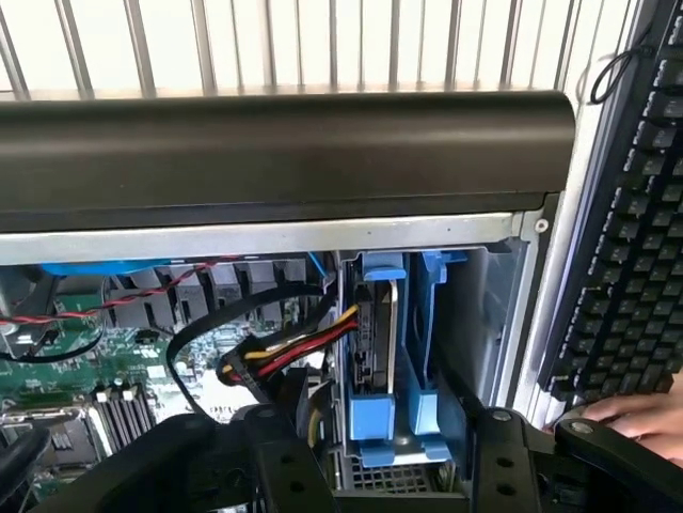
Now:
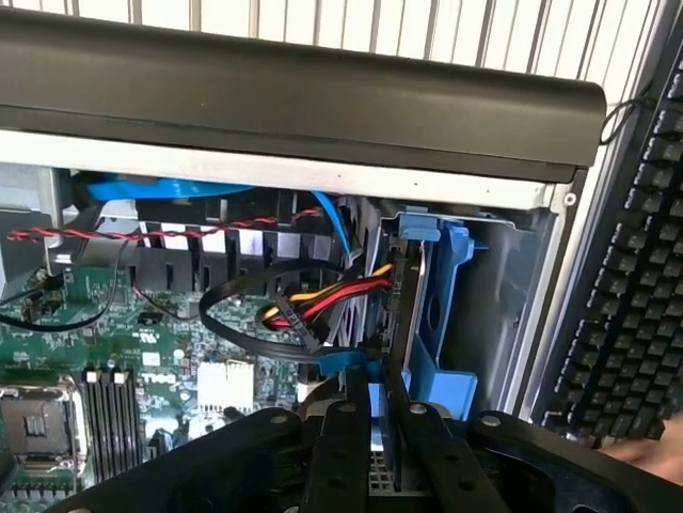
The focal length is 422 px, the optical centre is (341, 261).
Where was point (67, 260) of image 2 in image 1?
[30, 340]
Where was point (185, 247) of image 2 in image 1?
[159, 285]
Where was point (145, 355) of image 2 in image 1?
[150, 369]
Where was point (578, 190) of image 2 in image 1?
[550, 215]
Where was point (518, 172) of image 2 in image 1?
[480, 206]
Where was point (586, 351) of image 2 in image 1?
[589, 319]
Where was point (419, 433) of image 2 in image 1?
on the gripper
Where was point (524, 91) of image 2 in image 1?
[483, 114]
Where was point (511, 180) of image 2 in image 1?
[474, 214]
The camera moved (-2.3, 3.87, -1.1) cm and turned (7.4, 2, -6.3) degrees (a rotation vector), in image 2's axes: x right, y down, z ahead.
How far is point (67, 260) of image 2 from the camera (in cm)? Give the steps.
In image 1: (30, 340)
Lens distortion: small
Corrected for the turn = (30, 340) rotated by (-7.4, -2, 6.3) degrees = (-13, 363)
Shift in y = 363 - 260 = 103 px
Pixels from centre = 363 - 261 = 102 px
Depth = (focal length * move down - pixels from centre * move ahead) / shift = (422 * 3.87 - 102 * (-1.1)) / 103 = (1633.14 - (-112.2)) / 103 = 1745.34 / 103 = 16.9 cm
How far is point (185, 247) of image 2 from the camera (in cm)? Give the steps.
In image 1: (159, 285)
Lens distortion: small
Corrected for the turn = (159, 285) rotated by (-7.4, -2, 6.3) degrees = (134, 319)
Shift in y = 319 - 247 = 72 px
Pixels from centre = 319 - 261 = 58 px
Depth = (focal length * move down - pixels from centre * move ahead) / shift = (422 * 3.87 - 58 * (-1.1)) / 72 = (1633.14 - (-63.8)) / 72 = 1696.94 / 72 = 23.6 cm
